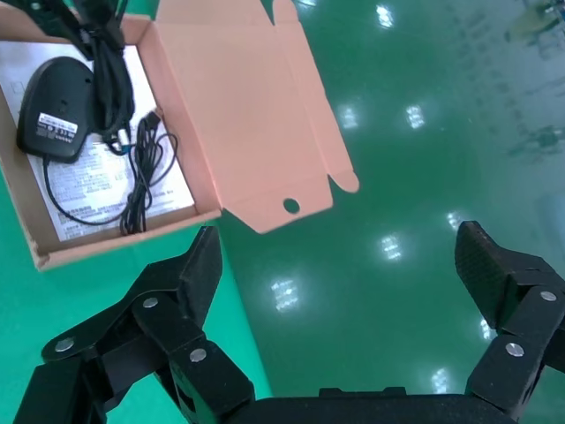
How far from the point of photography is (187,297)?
0.11 metres

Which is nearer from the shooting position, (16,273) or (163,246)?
(16,273)

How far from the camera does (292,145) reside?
1.673 feet

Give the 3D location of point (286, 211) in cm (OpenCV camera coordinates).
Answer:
(0.6, 0.0, 49.2)

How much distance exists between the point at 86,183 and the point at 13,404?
0.21m

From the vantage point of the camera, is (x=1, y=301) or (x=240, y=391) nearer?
(x=240, y=391)

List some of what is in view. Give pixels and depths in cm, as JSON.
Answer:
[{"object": "box", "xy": [26, 221], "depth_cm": 37.9}]

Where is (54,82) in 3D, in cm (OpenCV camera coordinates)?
(-22.0, -12.5, 39.0)

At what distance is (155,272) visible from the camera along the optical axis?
119 millimetres

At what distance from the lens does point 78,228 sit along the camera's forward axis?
40.3 centimetres

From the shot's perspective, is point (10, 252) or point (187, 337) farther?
point (10, 252)

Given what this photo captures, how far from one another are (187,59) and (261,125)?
0.11m

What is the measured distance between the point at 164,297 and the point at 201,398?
3.8 centimetres

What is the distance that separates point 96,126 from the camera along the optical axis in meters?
0.40

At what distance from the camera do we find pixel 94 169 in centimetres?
42.7

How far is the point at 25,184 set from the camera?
0.39 metres

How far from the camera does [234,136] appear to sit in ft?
1.54

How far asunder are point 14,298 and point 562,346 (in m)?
0.41
